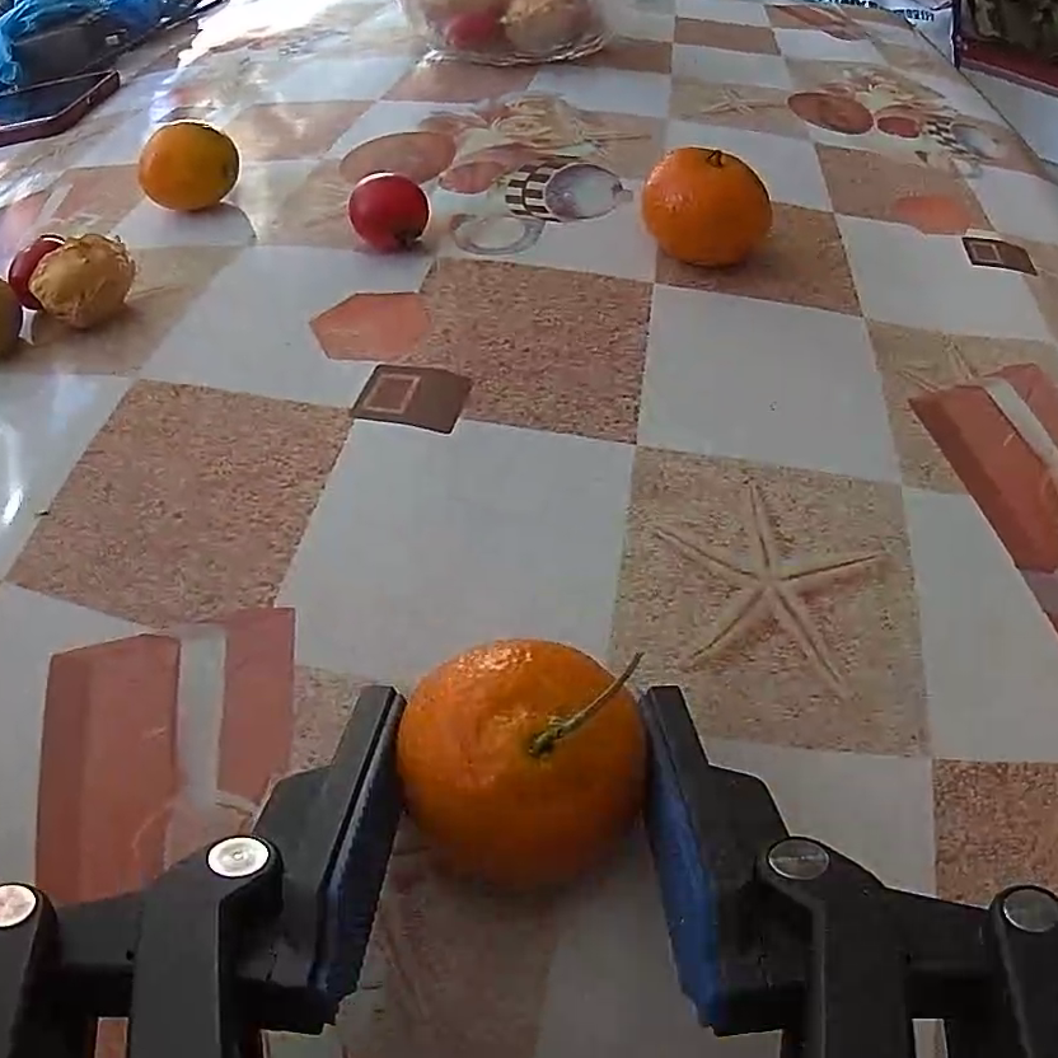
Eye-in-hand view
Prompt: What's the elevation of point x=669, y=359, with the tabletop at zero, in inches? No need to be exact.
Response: roughly 0 inches

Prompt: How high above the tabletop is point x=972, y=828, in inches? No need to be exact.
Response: roughly 0 inches

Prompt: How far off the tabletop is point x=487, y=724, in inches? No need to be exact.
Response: roughly 1 inch

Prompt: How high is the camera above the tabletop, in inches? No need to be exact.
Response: roughly 5 inches

